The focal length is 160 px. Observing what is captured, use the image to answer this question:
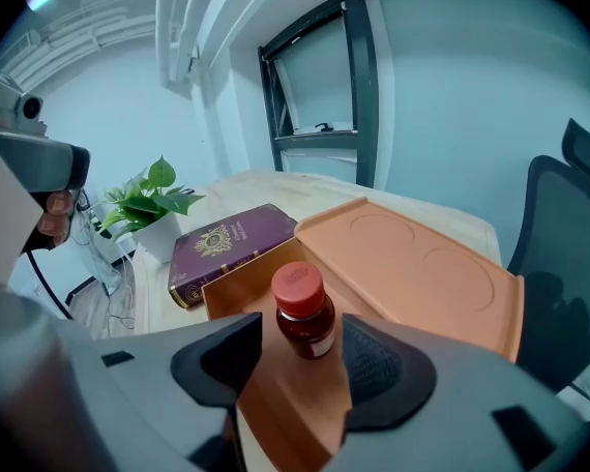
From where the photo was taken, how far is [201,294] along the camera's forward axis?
194 millimetres

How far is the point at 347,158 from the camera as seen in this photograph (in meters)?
0.891

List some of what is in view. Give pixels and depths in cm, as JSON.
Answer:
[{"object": "open orange box", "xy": [419, 263], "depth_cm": 13.0}, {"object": "small brown bottle", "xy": [303, 314], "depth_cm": 8.5}]

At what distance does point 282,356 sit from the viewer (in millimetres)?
135

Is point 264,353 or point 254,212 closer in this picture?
point 264,353

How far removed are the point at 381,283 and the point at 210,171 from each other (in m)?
2.187

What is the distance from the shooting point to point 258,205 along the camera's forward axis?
0.491 metres

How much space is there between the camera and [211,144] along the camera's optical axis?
1506mm

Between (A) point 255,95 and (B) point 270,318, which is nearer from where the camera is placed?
(B) point 270,318

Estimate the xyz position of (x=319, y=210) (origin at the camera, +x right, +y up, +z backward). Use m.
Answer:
(0.064, 0.067, -0.402)

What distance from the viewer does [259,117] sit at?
1.164m

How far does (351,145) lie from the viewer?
0.778 m

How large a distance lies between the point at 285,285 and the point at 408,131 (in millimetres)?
903

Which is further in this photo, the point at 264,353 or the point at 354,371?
the point at 264,353

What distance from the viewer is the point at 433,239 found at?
150 mm

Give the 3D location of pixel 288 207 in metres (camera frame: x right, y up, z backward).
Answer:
(-0.019, 0.082, -0.445)

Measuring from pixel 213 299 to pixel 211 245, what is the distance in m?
0.108

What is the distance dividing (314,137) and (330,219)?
998 millimetres
